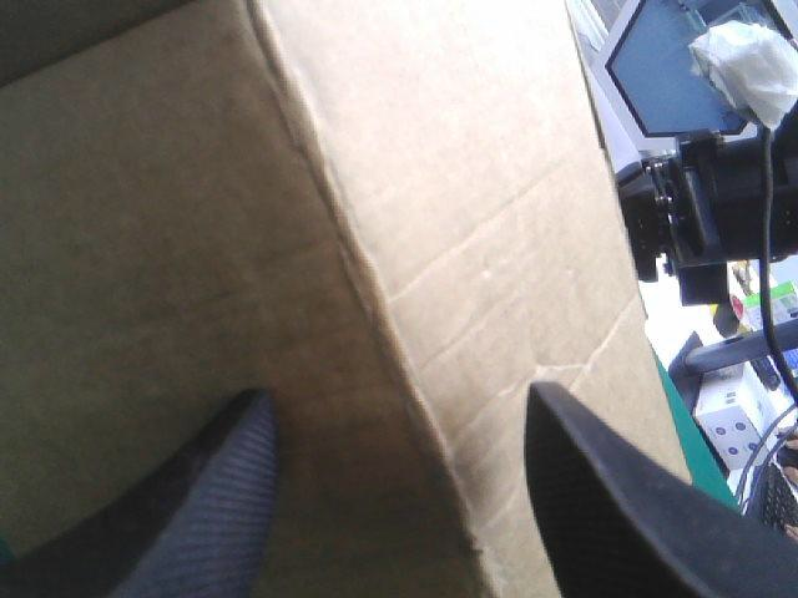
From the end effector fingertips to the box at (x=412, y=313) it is 2.4 cm.
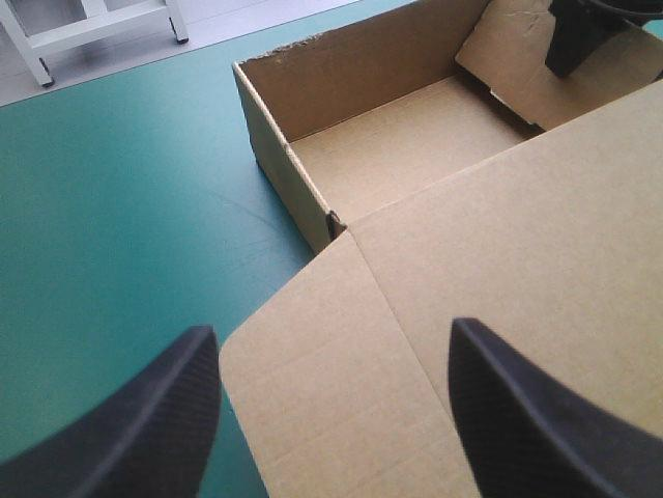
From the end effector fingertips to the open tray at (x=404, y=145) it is 36.5 cm.
